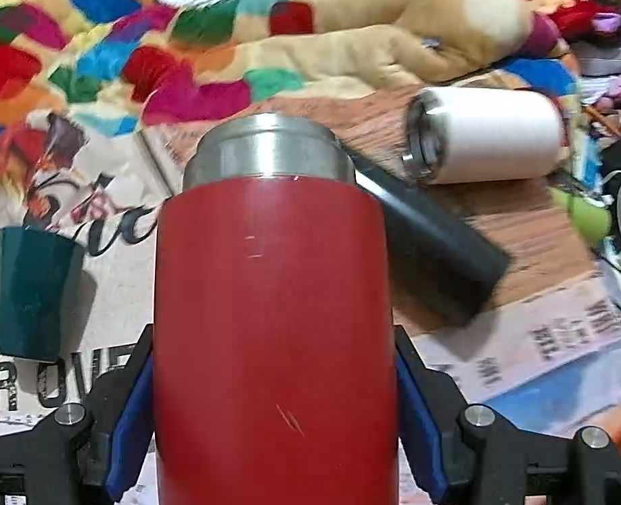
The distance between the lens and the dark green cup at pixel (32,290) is 22.9 cm.
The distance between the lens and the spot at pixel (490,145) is 30.9 cm.
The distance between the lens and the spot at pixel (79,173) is 42.1 cm.
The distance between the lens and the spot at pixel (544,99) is 32.1 cm.
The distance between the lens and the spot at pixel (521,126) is 30.9 cm.
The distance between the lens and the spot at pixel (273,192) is 8.7 cm.
